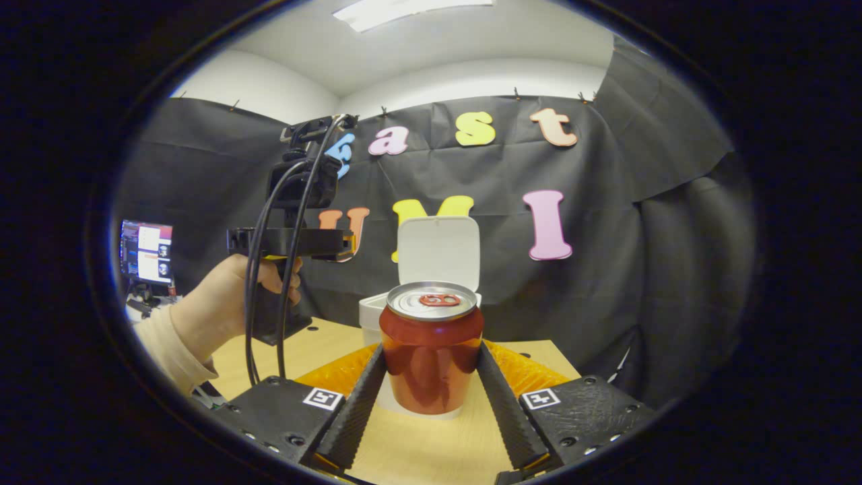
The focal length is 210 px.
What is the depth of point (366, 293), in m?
0.91
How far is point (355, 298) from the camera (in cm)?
91.9
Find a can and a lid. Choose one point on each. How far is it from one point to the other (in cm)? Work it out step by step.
Can: at (432, 322), depth ~ 10.0 cm
Lid: at (438, 238), depth ~ 48.3 cm
Gap in the image plane ~ 7.1 cm
Depth gap = 48.3 - 10.0 = 38.3 cm
Distance = sqrt(gap in the image plane**2 + depth gap**2) = sqrt(7.1**2 + 38.3**2) = 39.0 cm
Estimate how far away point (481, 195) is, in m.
0.82
